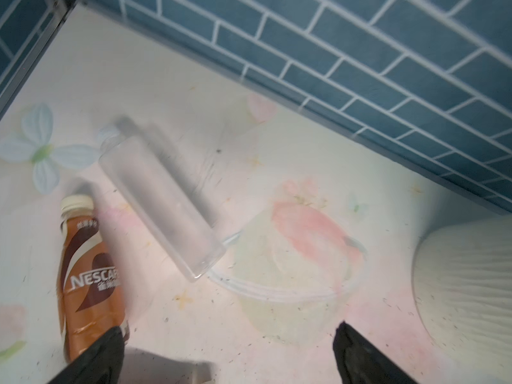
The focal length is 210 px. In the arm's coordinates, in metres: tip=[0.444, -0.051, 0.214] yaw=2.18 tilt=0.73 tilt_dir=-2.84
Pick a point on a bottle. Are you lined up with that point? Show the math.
Bottle: pixel (90, 291)
Where the gripper would land if lowered vertically: (189, 281)
Offset right in the image: about -0.103 m
Offset up in the image: about -0.001 m
Image right, in the arm's axes = (cos(yaw), sin(yaw)) = (cos(2.18), sin(2.18)) = (-0.572, 0.820)
Image up, in the arm's axes = (-sin(yaw), cos(yaw)) = (-0.820, -0.572)
Move = offset right * image right + offset up * image up = -0.103 * (-0.572, 0.820) + (-0.001) * (-0.820, -0.572) = (0.060, -0.084) m
New position = tip + move = (0.444, -0.051) + (0.060, -0.084) = (0.504, -0.135) m
Length of the move = sqrt(0.060^2 + (-0.084)^2) = 0.103 m
Lined up (within 0.02 m)? 0.103 >= 0.02, so no
